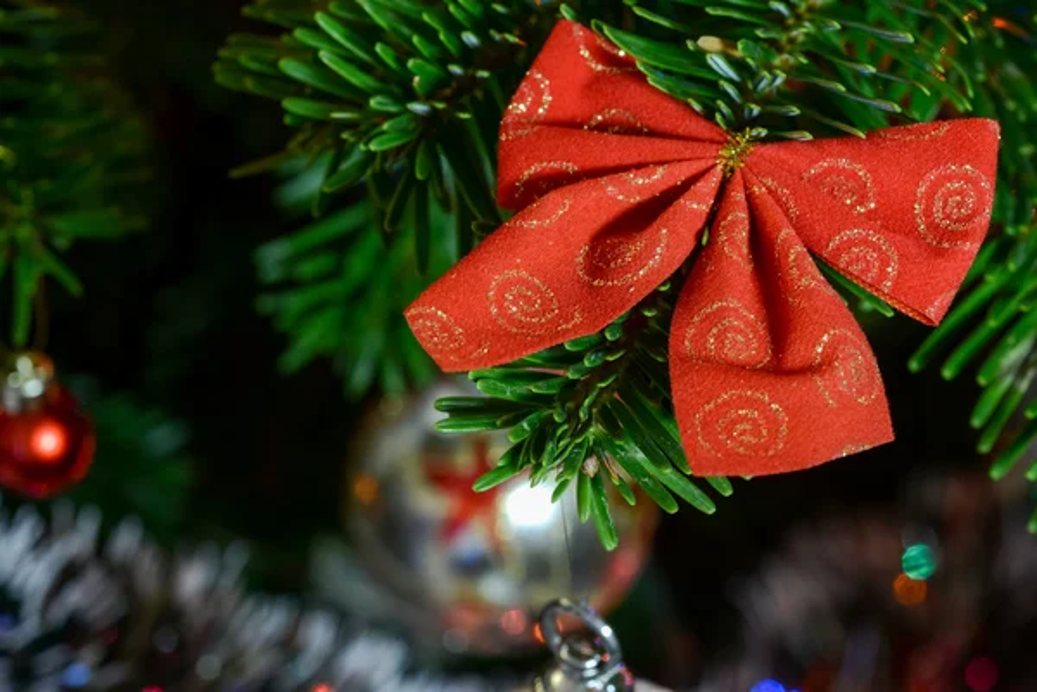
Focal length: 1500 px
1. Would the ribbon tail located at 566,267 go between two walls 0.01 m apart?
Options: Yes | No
No
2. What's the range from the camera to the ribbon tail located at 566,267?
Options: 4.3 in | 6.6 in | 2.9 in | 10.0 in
10.0 in
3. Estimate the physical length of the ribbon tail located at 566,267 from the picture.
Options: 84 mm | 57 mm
57 mm
